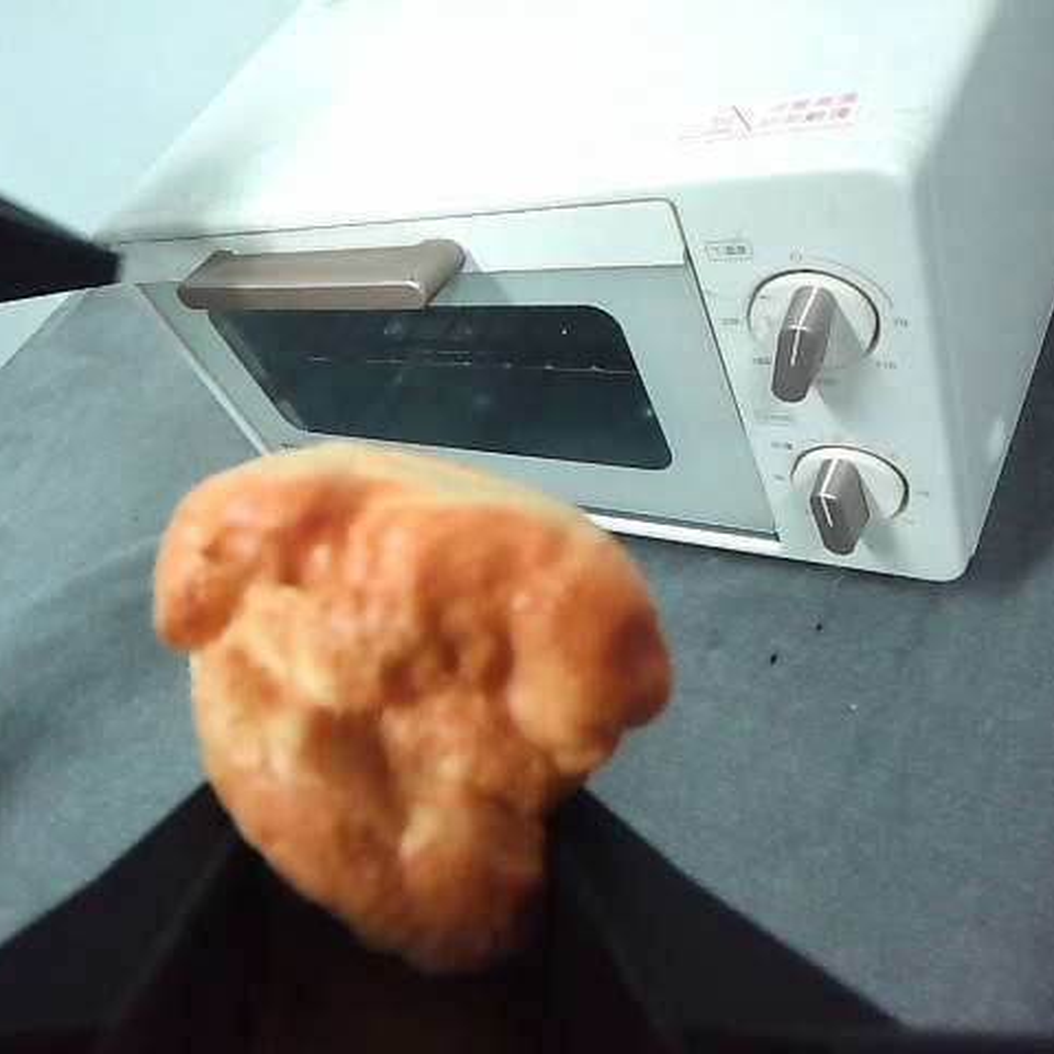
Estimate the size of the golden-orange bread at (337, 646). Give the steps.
Real span ≈ 4.3 cm
Endpoints: (162, 542), (574, 787)
Apparent span = √((574 − 162)² + (787 − 542)²) = 479 px
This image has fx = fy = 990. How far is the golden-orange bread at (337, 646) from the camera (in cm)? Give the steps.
Depth = focal length × real span / apparent span = 990 × 4.3 / 479 = 8.9 cm
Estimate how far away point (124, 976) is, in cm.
7.2
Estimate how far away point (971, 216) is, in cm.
28.7
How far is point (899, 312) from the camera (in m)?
0.28
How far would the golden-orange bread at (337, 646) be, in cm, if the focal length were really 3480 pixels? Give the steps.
Depth = focal length × real span / apparent span = 3480 × 4.3 / 479 = 31.2 cm
